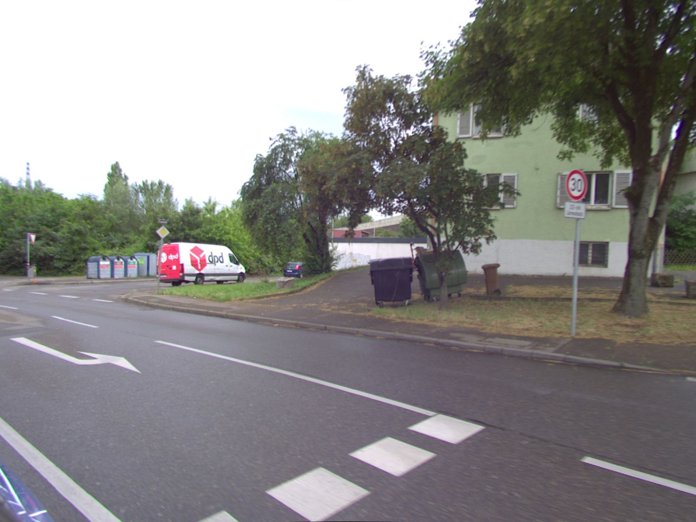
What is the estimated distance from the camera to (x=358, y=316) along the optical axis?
11923mm

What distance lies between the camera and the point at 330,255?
69.7ft

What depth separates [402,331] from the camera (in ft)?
31.4

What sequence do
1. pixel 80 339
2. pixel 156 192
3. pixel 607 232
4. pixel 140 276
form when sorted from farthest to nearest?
pixel 156 192
pixel 140 276
pixel 607 232
pixel 80 339

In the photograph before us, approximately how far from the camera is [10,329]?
33.8ft

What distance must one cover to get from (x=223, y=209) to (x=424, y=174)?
4084 cm

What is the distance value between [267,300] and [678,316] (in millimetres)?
12008

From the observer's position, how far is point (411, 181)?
9.07 m

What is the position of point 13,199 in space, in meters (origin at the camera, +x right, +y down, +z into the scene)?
(-34.15, -6.12, 44.14)

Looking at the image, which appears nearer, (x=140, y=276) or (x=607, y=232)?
(x=607, y=232)

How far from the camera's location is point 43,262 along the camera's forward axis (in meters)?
38.3

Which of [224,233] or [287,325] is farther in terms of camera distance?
[224,233]

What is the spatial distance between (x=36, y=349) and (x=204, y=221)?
36041 mm

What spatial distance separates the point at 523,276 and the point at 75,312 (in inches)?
639

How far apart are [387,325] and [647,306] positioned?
5.43m

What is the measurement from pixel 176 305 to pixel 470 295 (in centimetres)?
1021

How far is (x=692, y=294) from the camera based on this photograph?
1120 centimetres

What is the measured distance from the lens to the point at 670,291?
12.5 metres

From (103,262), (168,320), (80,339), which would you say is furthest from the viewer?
(103,262)

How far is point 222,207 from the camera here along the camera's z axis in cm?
4367

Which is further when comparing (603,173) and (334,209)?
(603,173)

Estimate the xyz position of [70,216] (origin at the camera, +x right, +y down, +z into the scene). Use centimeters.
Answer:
(-2712, -418, 4226)

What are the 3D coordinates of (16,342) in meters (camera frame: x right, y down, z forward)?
(-6.65, 1.59, 8.70)
